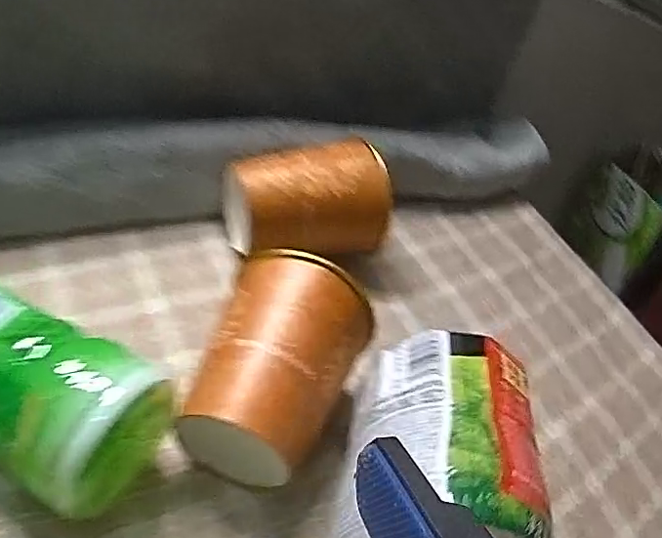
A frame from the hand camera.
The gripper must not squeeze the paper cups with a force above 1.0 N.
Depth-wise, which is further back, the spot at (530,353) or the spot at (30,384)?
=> The spot at (530,353)
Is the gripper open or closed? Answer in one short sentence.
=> It can't be told, because only one finger of the gripper is in view.
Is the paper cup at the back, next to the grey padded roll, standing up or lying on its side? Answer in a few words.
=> Lying on its side
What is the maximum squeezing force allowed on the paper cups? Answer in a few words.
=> 1.0 N
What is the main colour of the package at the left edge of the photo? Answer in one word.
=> Green
